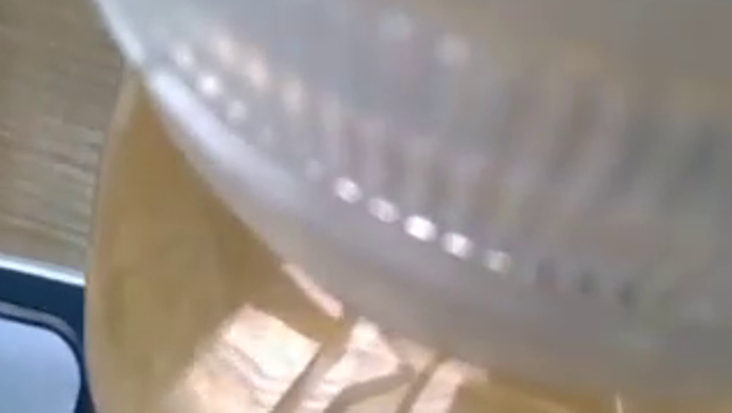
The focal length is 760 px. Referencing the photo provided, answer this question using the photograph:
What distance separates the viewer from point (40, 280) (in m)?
0.180

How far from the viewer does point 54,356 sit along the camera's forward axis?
0.596ft

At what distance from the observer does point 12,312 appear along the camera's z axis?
0.183 metres

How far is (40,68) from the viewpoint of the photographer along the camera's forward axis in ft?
0.959
